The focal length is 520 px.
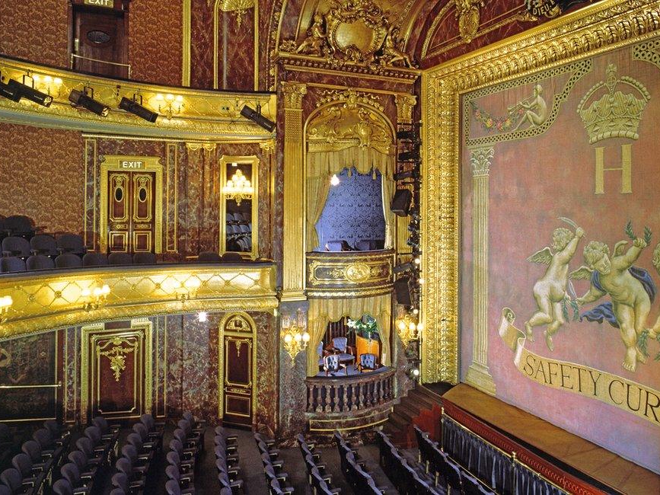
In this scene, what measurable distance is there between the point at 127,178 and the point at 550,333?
9068mm

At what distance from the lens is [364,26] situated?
35.2ft

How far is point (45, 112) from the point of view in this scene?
29.6 ft

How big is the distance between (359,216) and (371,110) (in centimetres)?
301

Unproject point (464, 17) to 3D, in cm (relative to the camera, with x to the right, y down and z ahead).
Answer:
(264, -450, 1021)

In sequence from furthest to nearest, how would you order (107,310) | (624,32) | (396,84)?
1. (396,84)
2. (107,310)
3. (624,32)

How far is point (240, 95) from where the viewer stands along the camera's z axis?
10.8 meters

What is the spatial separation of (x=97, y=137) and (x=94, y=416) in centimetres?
596

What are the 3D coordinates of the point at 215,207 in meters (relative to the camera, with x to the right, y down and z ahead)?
(-2.53, -0.89, 11.69)

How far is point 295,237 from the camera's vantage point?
10594 millimetres

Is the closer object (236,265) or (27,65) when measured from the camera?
(27,65)

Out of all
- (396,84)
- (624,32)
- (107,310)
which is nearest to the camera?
(624,32)

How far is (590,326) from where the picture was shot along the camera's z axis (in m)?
8.13

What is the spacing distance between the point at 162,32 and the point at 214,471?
9.20 meters

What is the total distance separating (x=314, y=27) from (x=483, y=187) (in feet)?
15.1

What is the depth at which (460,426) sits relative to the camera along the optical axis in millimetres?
9549

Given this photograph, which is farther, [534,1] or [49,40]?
[49,40]

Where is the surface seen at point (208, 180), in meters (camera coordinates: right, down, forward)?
(-2.68, -1.48, 11.59)

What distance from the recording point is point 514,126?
9.52 metres

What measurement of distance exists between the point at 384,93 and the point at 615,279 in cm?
596

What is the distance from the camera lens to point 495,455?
8620mm

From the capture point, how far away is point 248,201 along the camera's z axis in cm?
1158

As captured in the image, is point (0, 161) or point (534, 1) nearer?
point (534, 1)
